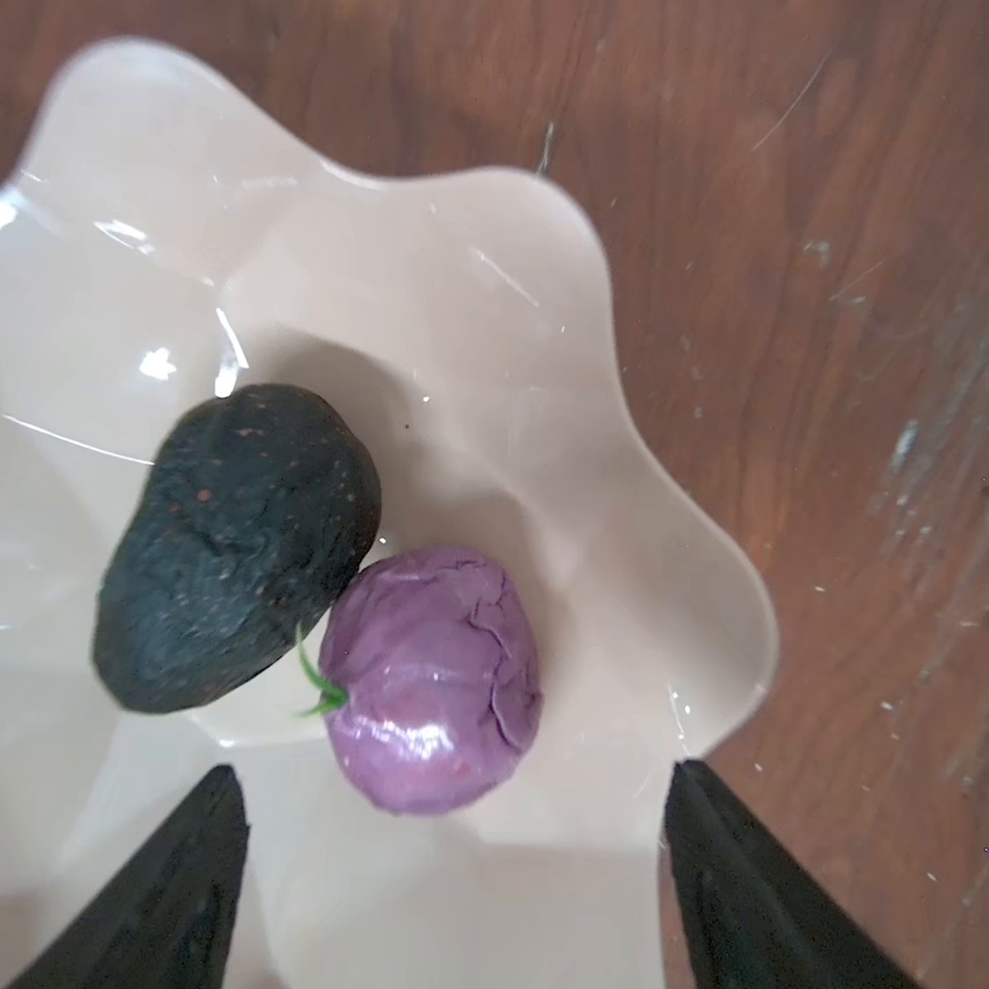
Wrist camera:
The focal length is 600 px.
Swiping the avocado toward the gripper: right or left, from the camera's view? right
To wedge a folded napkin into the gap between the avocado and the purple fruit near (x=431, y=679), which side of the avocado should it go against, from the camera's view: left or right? right
